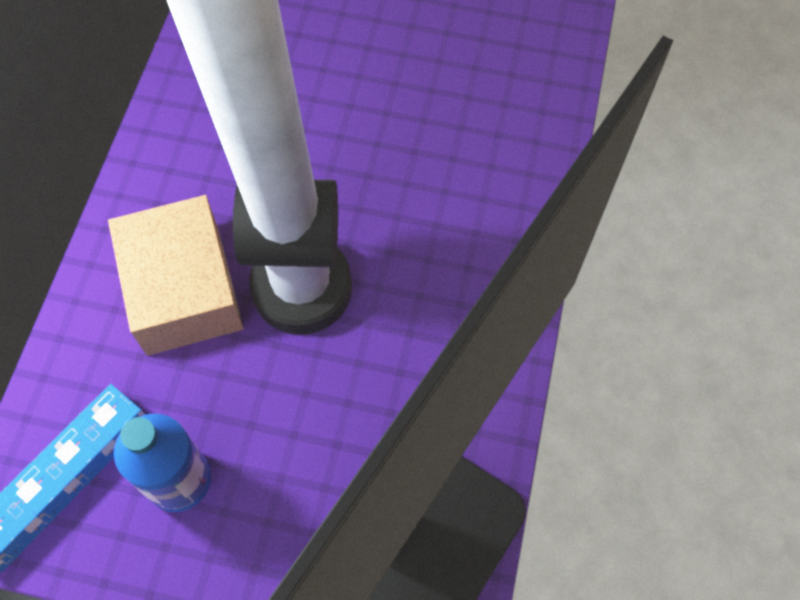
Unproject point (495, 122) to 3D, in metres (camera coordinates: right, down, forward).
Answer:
(0.120, -0.222, 1.156)

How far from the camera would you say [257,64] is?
599mm

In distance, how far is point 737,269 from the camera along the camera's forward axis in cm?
200.0

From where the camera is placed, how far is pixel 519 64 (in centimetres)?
119.4

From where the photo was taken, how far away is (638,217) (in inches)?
80.83

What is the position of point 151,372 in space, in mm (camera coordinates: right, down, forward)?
(-274, 80, 1017)

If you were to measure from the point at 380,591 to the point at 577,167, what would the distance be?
1.706ft

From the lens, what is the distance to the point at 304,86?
1.178 metres

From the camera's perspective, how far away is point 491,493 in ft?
3.124

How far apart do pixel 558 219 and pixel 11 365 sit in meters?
1.284

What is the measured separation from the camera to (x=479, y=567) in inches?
36.27

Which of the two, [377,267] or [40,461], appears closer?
[40,461]

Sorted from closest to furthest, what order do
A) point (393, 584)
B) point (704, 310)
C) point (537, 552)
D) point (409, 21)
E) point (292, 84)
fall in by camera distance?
point (292, 84) < point (393, 584) < point (409, 21) < point (537, 552) < point (704, 310)

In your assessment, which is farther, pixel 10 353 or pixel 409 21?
pixel 10 353

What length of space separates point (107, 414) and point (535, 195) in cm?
54.9

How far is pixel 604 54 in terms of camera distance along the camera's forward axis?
3.942ft

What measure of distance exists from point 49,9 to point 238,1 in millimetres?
1090

